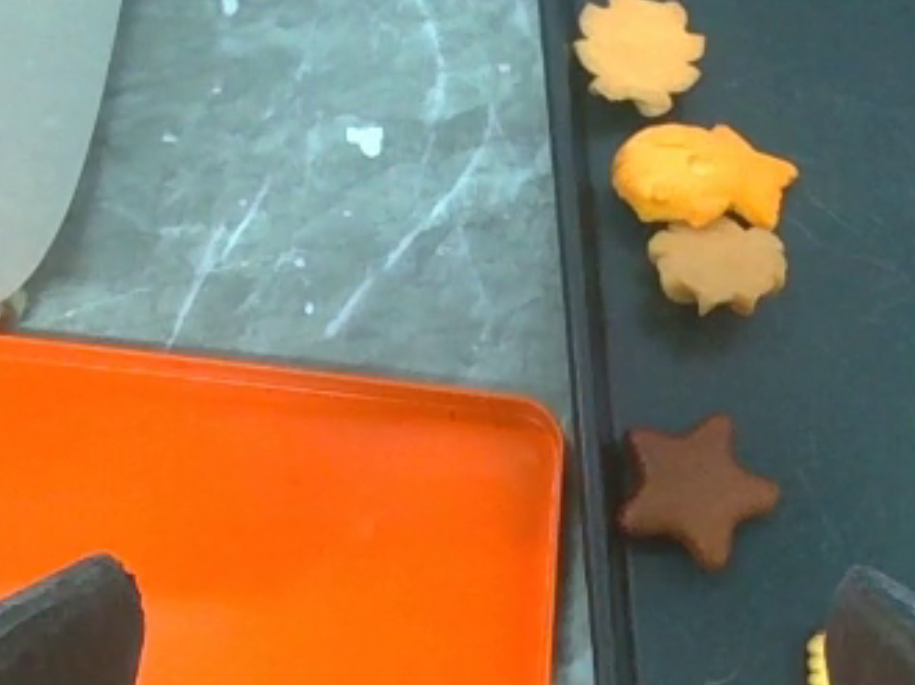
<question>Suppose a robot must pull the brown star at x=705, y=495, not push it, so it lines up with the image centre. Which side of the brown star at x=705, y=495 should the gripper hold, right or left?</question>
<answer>Left</answer>
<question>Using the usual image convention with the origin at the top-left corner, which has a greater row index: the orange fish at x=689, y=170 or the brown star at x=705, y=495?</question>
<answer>The brown star</answer>
